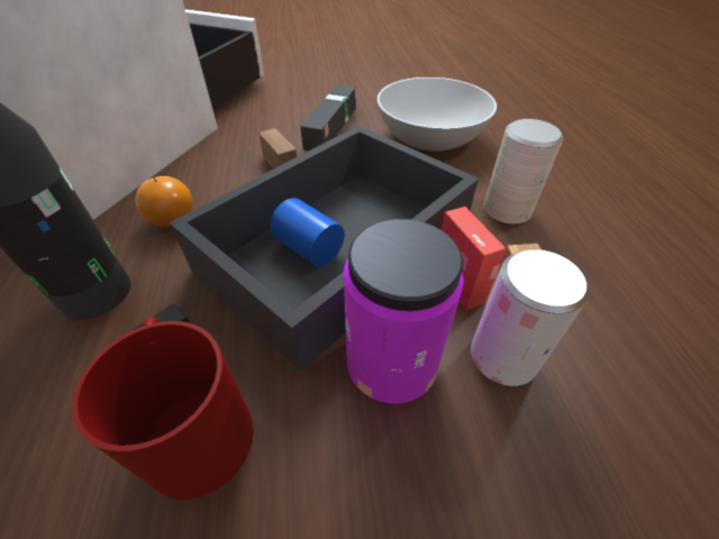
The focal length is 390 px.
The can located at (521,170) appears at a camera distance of 0.469 m.
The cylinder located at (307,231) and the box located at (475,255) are 0.184 m apart.
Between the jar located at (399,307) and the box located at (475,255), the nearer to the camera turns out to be the jar.
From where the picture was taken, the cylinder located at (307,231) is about 0.439 m away.
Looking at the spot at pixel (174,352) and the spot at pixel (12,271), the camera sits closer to the spot at pixel (174,352).
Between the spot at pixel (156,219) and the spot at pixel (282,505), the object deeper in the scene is the spot at pixel (156,219).
